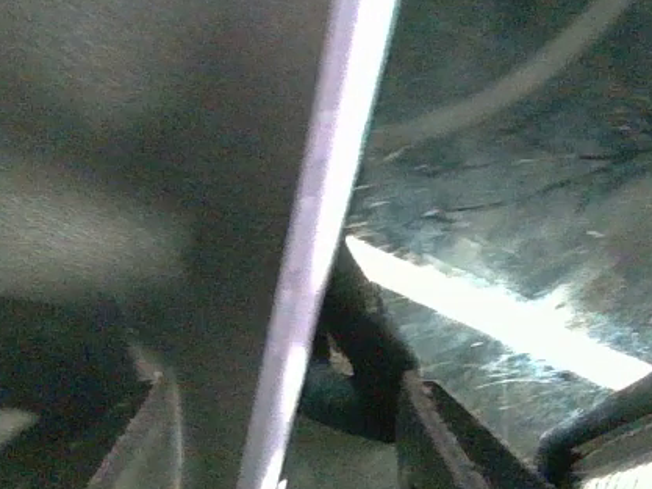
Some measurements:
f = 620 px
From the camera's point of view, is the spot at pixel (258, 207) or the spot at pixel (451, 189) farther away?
The spot at pixel (258, 207).

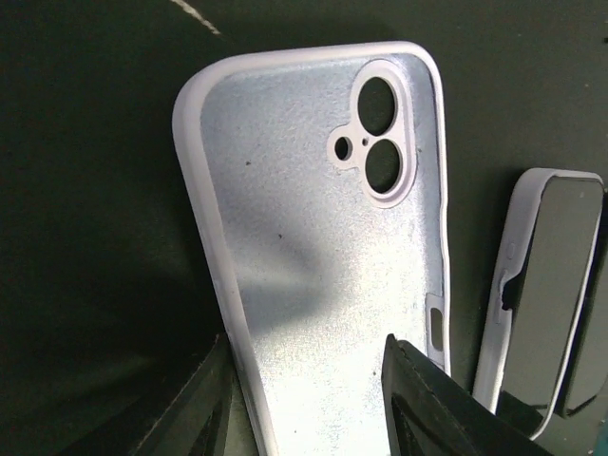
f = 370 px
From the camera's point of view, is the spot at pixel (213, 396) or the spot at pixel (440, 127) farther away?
The spot at pixel (440, 127).

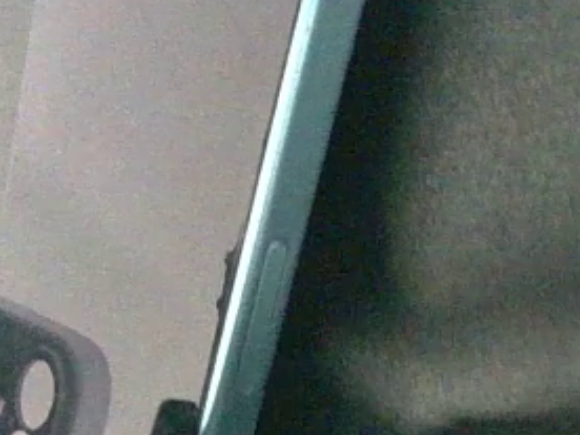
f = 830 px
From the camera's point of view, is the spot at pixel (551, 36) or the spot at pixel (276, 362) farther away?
The spot at pixel (276, 362).

